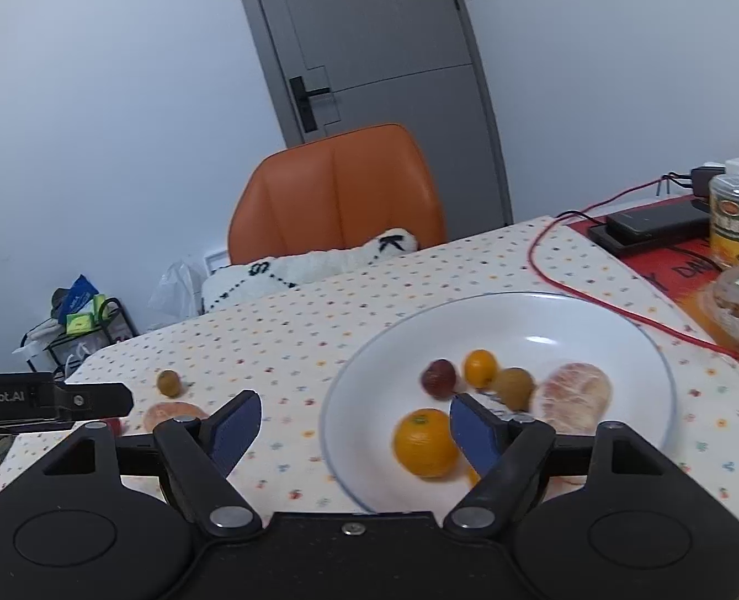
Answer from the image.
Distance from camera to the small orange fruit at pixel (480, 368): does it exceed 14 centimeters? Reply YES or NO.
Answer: YES.
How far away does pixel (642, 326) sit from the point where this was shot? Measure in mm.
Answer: 273 millimeters.
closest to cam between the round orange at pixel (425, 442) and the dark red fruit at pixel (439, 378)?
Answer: The round orange.
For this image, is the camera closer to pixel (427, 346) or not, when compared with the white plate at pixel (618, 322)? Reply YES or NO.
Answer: NO.
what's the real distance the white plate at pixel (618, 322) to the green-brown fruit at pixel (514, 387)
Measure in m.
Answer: 0.086 meters.
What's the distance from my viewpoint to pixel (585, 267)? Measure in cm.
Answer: 37.8 centimeters.
